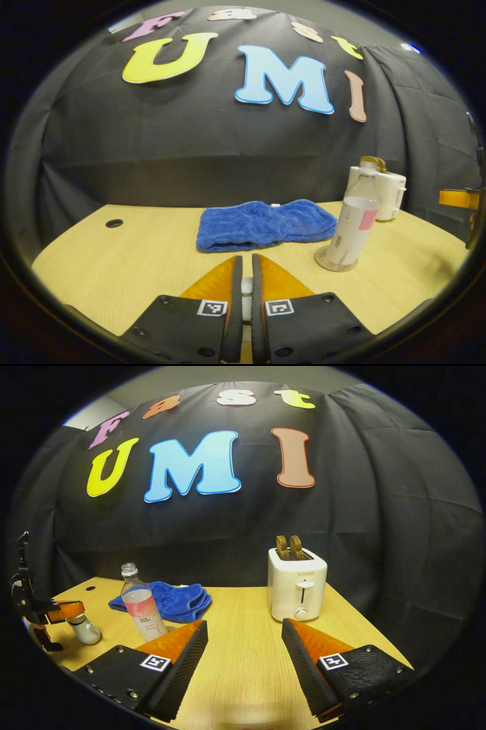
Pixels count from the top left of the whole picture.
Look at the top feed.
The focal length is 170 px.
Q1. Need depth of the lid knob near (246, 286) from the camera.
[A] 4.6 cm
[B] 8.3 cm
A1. B

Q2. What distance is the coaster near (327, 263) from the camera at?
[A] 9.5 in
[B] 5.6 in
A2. A

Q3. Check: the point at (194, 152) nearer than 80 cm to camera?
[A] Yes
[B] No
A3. A

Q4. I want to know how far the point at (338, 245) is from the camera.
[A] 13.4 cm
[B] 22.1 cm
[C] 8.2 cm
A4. B

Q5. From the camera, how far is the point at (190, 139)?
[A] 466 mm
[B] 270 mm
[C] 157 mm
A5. A

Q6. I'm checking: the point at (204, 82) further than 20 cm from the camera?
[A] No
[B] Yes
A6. B

